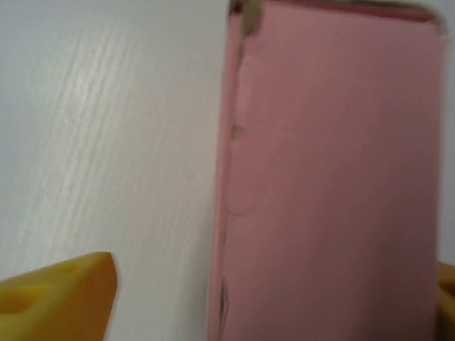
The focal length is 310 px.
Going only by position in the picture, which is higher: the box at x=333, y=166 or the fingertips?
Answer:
The box at x=333, y=166.
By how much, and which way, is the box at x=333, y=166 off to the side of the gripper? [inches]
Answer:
Right by 0.7 in.
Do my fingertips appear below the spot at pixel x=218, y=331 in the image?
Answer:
No.
